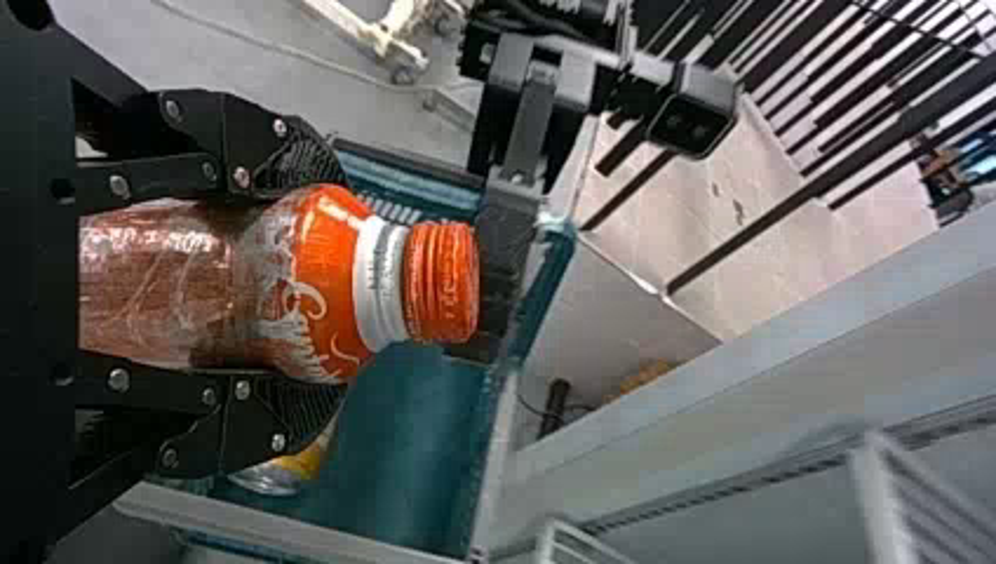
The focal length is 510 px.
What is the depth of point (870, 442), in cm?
28.1
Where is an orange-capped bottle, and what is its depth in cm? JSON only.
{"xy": [278, 283], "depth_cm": 12.5}
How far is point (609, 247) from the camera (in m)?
1.283
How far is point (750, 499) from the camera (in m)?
0.387
